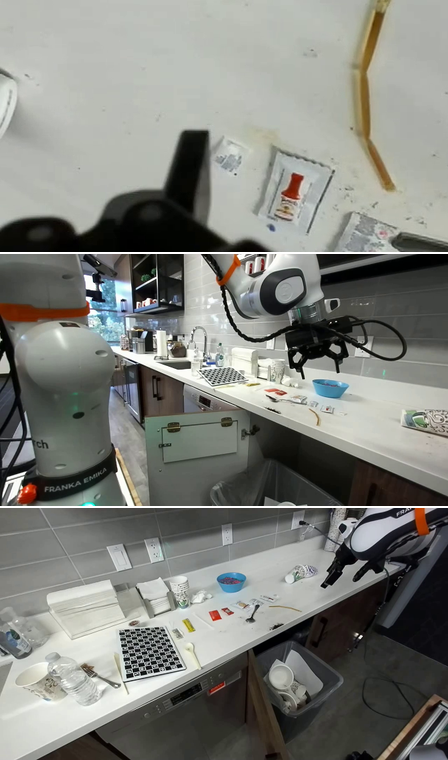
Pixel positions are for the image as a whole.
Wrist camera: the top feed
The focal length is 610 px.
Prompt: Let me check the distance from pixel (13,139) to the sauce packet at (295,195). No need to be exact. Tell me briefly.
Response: The distance separating pixel (13,139) and the sauce packet at (295,195) is roughly 256 millimetres.

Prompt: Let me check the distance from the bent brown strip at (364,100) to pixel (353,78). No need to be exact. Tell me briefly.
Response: The distance separating the bent brown strip at (364,100) and pixel (353,78) is roughly 17 millimetres.

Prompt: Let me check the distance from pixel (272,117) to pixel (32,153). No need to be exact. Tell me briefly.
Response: The distance separating pixel (272,117) and pixel (32,153) is roughly 245 millimetres.

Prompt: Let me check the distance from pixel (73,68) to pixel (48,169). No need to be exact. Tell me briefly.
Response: The distance separating pixel (73,68) and pixel (48,169) is roughly 140 millimetres.

